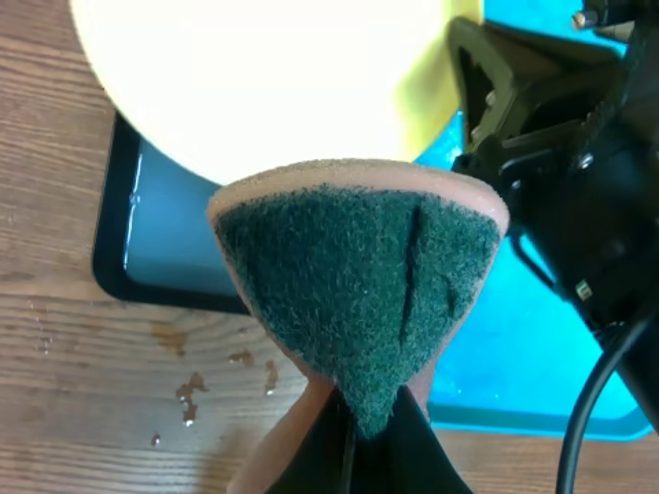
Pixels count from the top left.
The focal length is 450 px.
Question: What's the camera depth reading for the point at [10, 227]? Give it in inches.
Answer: 13.0 in

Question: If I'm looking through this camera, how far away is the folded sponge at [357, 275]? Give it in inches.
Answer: 3.0 in

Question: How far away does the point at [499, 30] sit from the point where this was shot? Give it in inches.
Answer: 7.5 in

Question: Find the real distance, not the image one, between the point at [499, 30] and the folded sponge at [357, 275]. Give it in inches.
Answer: 6.6 in

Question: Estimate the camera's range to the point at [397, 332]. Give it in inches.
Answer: 3.1 in

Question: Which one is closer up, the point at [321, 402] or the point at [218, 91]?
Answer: the point at [321, 402]

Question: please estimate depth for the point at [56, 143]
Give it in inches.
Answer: 13.1 in

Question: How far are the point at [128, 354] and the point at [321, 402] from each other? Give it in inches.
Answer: 11.8 in

